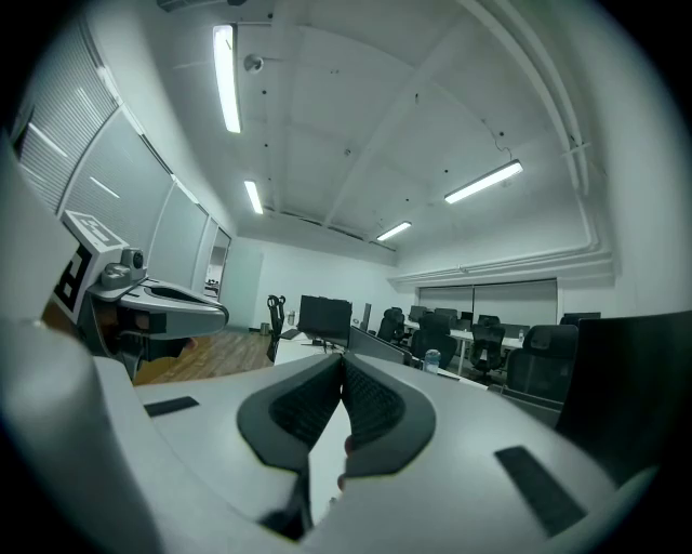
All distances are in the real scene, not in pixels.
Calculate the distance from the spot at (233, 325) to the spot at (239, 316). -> 0.29 m
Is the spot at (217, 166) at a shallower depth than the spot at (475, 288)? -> yes
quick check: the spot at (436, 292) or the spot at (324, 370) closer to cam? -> the spot at (324, 370)
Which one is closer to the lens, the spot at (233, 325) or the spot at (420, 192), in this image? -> the spot at (420, 192)
